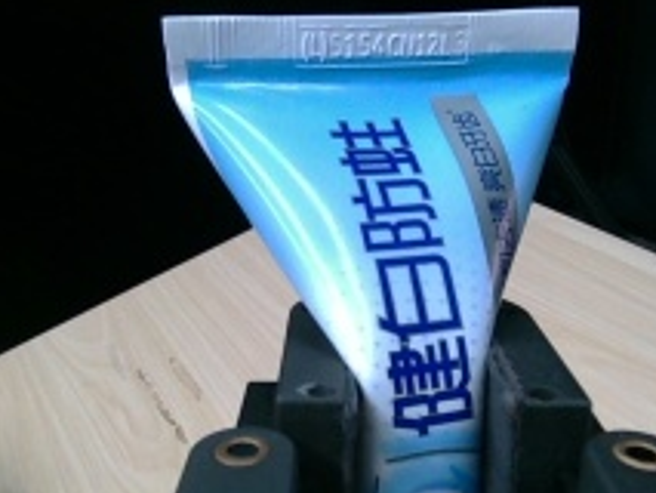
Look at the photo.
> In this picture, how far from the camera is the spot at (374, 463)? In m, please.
It's 0.078 m away.
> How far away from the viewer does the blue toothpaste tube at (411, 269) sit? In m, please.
Depth: 0.083 m.
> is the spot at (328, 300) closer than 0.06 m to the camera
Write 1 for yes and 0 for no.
0
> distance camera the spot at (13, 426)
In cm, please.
46.2 cm, roughly.
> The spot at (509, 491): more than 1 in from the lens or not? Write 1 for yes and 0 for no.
1
